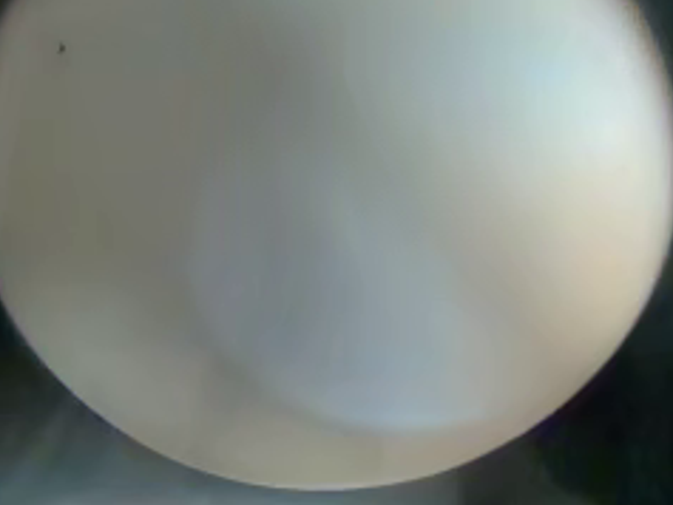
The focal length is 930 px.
I want to know how far point column 467, row 466 is from the camera.
=> 9.0 centimetres
How far is point column 29, row 211 from me, looking through this camera?
=> 7.5 centimetres
Say the depth of point column 129, row 43.
=> 7.0 centimetres
Quick one: depth of point column 418, row 279?
=> 7.7 centimetres
Now find how far point column 211, row 202 is from point column 129, row 43.
=> 1.4 centimetres
What's the depth of point column 495, row 466 in this frame?
=> 9.0 centimetres
